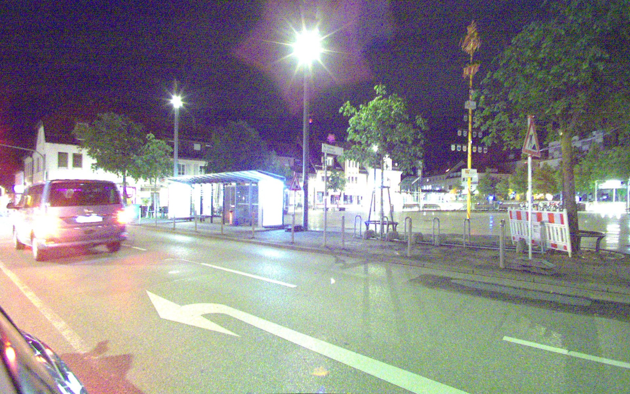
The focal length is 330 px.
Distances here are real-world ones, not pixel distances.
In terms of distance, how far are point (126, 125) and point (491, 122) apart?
2630 centimetres

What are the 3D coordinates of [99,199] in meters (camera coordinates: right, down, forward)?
(-5.01, 0.09, 7.79)

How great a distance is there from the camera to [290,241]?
10.9 meters

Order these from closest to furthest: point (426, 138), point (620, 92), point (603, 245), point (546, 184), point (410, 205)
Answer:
point (620, 92), point (603, 245), point (426, 138), point (410, 205), point (546, 184)

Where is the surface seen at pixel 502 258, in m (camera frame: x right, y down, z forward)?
(4.42, 1.41, 7.50)

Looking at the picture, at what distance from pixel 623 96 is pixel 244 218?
15674 mm

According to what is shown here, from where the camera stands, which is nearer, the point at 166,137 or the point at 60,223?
the point at 60,223

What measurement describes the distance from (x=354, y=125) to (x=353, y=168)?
46.7 meters

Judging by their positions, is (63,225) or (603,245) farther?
(603,245)

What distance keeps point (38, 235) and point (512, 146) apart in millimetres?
12448

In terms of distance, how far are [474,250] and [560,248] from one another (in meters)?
1.88

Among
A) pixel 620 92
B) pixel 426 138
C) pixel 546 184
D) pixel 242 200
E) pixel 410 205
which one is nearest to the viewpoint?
pixel 620 92

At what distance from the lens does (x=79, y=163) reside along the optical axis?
36.5 metres

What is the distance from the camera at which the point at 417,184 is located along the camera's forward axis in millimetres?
47256

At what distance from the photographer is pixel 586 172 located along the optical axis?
1859 inches

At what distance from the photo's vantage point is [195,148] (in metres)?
41.7

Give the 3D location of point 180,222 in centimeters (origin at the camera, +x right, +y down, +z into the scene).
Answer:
(-824, 165, 2087)

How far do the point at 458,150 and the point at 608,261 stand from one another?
17.0 meters

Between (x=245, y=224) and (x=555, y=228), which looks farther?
(x=245, y=224)

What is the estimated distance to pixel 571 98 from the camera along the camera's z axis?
7486 millimetres

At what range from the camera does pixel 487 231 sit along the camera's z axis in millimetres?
13804

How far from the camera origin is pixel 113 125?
26146 mm

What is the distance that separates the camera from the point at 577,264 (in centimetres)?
694
